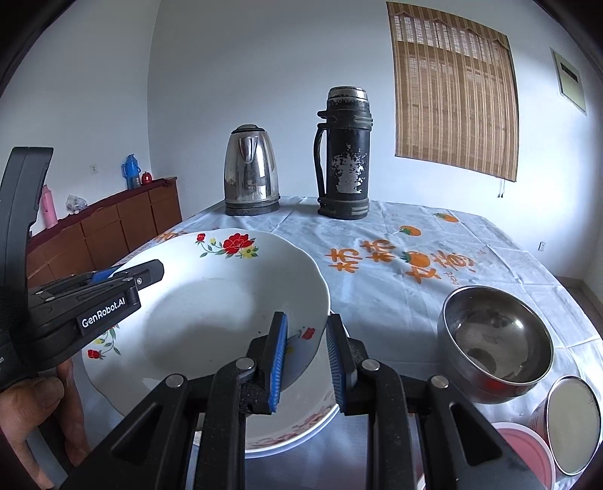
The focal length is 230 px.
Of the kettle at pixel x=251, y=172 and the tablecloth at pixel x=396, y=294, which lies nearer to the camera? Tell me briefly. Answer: Closer: the tablecloth
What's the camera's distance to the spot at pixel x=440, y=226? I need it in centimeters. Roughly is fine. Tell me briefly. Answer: Around 53cm.
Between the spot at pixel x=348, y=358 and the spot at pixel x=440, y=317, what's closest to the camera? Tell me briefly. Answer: The spot at pixel x=348, y=358 is the nearer one.
